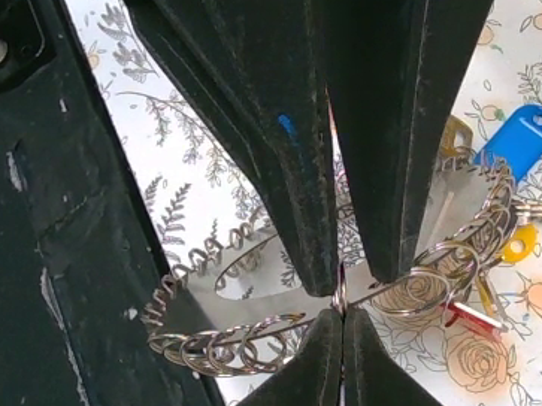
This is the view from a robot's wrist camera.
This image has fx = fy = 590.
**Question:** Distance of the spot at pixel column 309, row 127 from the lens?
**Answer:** approximately 103 mm

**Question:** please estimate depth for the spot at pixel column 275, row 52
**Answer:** approximately 94 mm

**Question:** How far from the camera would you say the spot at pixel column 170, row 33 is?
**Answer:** approximately 135 mm

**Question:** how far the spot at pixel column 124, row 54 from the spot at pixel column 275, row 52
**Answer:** approximately 306 mm

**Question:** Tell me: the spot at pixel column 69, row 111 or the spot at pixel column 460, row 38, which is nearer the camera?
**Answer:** the spot at pixel column 460, row 38

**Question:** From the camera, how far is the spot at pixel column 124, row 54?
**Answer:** approximately 379 mm

